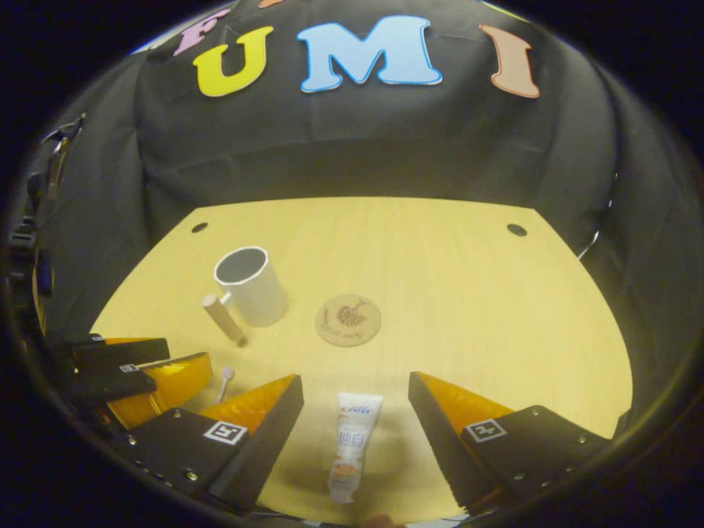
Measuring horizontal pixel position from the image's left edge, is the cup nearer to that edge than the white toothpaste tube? yes
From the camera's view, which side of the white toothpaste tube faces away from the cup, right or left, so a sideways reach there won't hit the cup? right
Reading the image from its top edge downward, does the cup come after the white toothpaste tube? no
